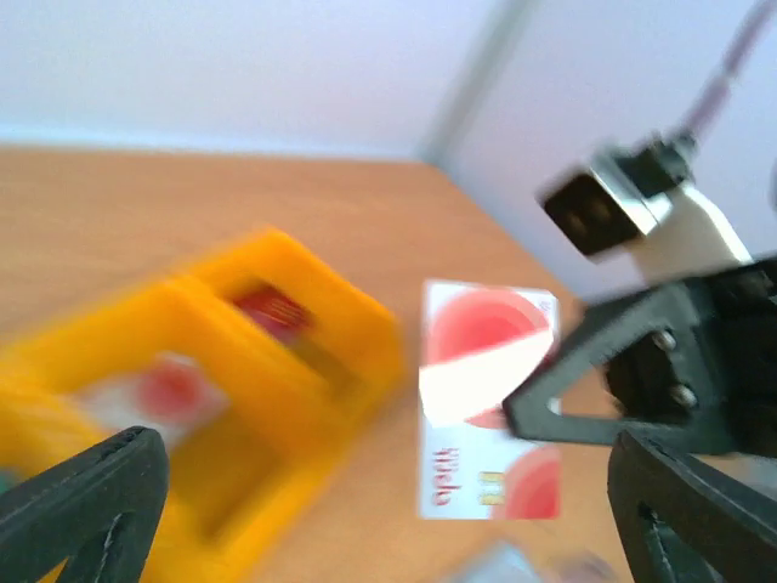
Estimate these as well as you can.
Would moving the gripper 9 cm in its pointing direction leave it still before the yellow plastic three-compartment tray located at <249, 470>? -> yes
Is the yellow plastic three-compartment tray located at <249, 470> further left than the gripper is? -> yes
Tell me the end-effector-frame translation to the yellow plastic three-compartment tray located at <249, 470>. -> 10.1 cm left, 19.5 cm down, 17.6 cm forward
